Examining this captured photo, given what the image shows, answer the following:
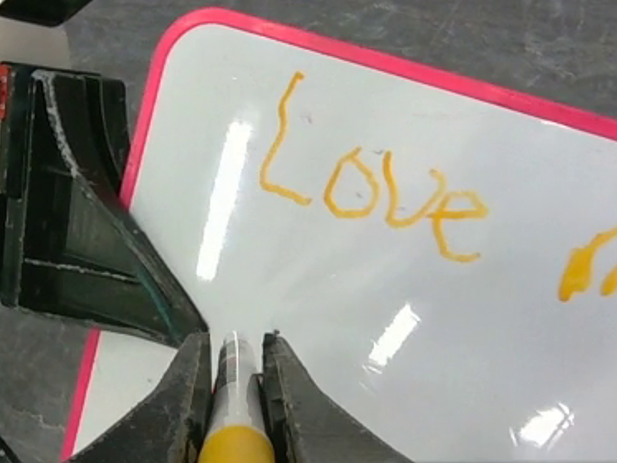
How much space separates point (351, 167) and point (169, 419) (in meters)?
0.15

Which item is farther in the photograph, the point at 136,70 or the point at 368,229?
the point at 136,70

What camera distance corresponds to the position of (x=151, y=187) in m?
0.26

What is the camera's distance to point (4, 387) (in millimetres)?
417

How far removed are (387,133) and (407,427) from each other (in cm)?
10.6

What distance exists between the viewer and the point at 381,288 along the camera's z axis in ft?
0.77

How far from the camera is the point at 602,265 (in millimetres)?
211

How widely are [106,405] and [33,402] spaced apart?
0.16 m

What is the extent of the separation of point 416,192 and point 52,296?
15.7cm

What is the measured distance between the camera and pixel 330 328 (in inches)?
9.56

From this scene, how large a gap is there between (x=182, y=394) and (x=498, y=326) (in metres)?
0.14

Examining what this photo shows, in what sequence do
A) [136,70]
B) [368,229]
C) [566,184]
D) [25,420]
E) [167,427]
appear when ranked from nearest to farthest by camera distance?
1. [167,427]
2. [566,184]
3. [368,229]
4. [25,420]
5. [136,70]

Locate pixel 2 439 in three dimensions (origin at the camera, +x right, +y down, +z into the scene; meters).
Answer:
(-0.201, 0.136, 0.399)

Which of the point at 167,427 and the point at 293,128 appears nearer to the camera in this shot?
the point at 167,427

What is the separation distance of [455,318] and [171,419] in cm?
15.1

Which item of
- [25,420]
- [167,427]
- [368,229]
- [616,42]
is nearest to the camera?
[167,427]

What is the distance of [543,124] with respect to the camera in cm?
21.3

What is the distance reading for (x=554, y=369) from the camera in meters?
0.22

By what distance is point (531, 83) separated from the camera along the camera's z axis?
1.506ft

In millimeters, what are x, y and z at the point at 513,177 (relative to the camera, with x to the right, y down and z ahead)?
(66, -17, 218)

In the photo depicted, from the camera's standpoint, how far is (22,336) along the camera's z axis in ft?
1.43

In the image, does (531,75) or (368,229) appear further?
(531,75)

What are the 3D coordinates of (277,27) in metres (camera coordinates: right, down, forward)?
(-0.012, -0.073, 0.238)
